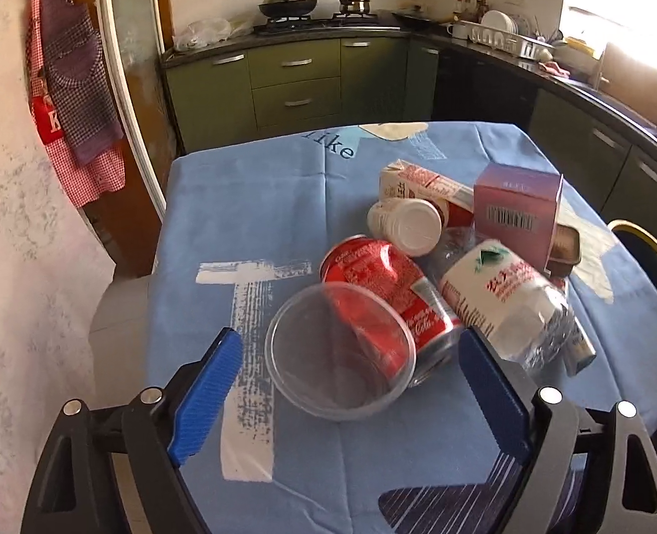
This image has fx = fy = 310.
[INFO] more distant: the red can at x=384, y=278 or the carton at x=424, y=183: carton
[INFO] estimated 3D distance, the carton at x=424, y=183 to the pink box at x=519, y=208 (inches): 4.2
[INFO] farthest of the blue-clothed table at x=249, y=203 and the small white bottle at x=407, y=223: blue-clothed table
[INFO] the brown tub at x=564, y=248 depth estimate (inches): 9.9
